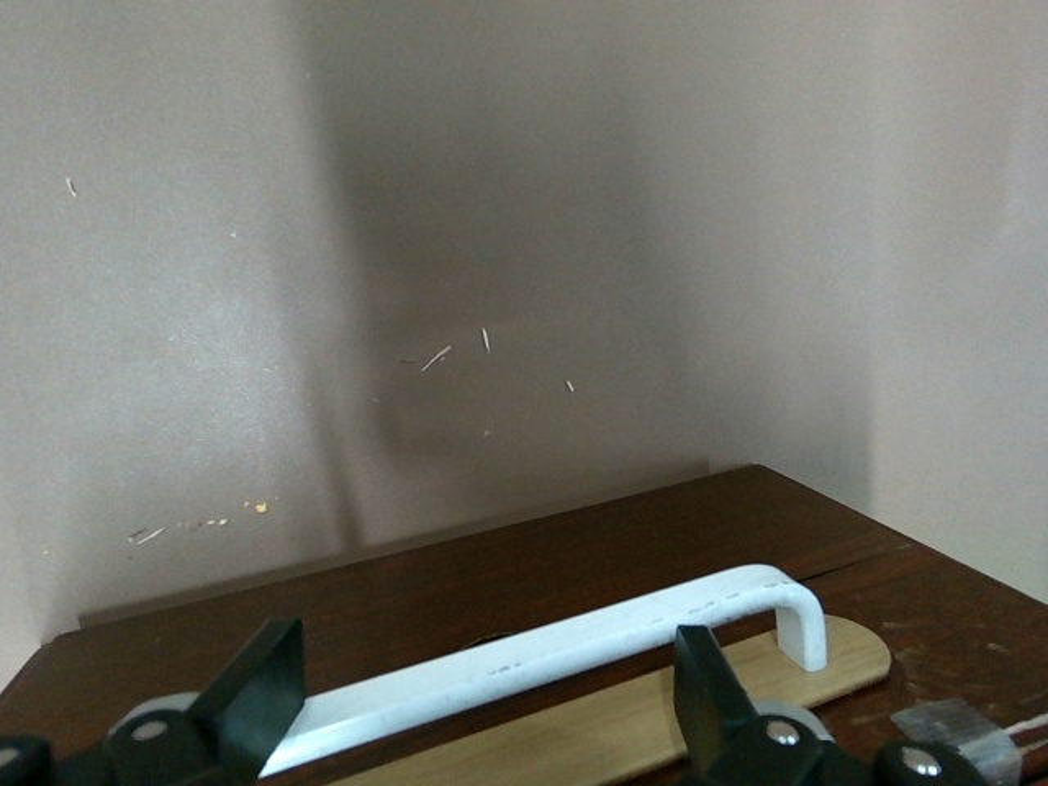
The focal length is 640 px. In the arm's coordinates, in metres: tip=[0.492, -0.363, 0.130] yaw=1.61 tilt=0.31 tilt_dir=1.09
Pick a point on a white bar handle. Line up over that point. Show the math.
White bar handle: pixel (655, 619)
Spot straight below the gripper: (489, 639)
Gap right in the picture: about 0.041 m
Gap up in the picture: about 0.005 m
Picture right, in the arm's axes = (cos(yaw), sin(yaw)) = (cos(1.61), sin(1.61)) = (-0.039, 0.999)
Picture up, in the arm's axes = (-sin(yaw), cos(yaw)) = (-0.999, -0.039)
Move = gap right * picture right + gap up * picture up = 0.041 * (-0.039, 0.999) + 0.005 * (-0.999, -0.039) = (-0.007, 0.041) m
Goal = tip + move = (0.492, -0.363) + (-0.007, 0.041) = (0.485, -0.322) m
Length of the move = sqrt((-0.007)^2 + 0.041^2) = 0.042 m
Lined up before the move (within 0.02 m)? 0.042 >= 0.02, so no
